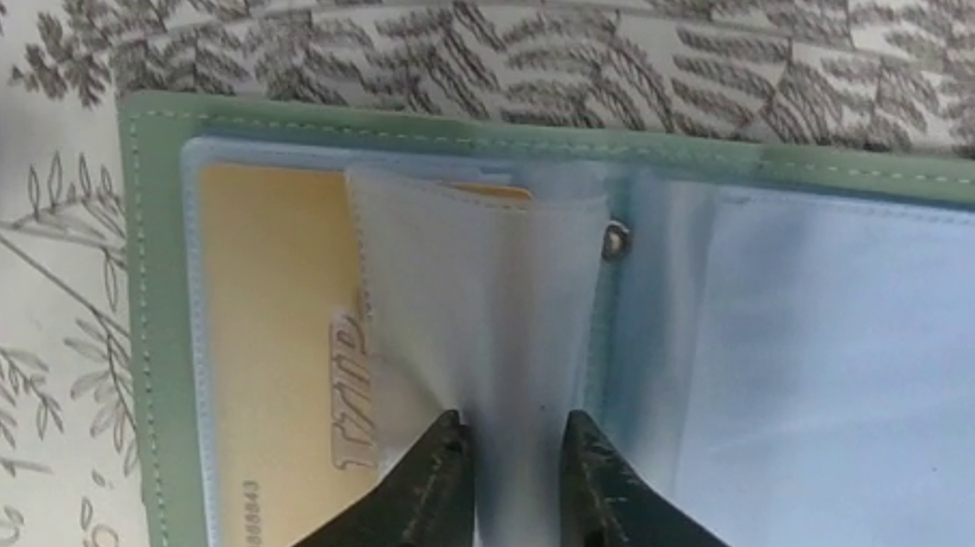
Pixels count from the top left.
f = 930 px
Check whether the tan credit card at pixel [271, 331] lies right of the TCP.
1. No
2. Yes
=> 1.
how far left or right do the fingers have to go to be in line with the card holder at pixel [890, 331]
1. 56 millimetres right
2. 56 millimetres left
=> 1.
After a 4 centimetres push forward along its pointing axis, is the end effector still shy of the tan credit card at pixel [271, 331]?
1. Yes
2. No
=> 2.
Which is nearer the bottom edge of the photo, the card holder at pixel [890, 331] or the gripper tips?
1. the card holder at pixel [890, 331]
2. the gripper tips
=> 2.
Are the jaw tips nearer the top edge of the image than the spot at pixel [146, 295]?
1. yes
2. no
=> 2.
